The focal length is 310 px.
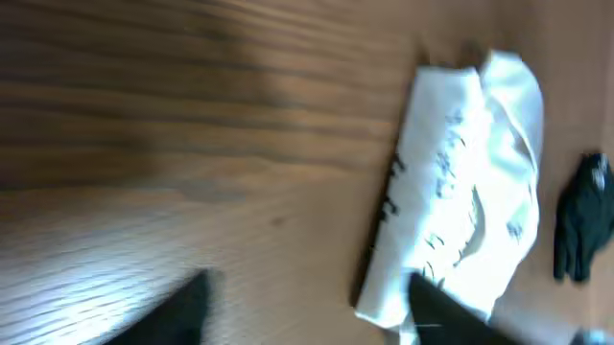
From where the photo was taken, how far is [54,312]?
11.1cm

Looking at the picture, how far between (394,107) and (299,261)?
0.401 feet

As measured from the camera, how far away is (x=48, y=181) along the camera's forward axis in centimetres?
10.6

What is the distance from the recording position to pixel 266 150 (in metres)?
0.158

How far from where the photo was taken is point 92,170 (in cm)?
11.4

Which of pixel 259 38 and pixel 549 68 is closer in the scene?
pixel 259 38

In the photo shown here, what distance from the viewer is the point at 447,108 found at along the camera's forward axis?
20.5 cm

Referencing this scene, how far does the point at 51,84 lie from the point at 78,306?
8.0 centimetres

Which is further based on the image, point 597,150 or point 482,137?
point 597,150

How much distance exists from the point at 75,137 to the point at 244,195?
7.1cm

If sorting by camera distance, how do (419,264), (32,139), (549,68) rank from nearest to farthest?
(32,139) → (419,264) → (549,68)

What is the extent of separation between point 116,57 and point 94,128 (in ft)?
0.091

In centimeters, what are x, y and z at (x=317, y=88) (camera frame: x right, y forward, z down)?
(0.4, 17.4, -4.7)

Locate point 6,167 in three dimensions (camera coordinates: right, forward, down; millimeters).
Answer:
(-98, 100, -2)

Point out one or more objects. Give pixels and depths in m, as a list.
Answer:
- T-shirt (460, 192): 0.200 m

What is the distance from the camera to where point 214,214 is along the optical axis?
144 millimetres

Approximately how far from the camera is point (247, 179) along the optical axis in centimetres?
15.3

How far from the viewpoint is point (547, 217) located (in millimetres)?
463
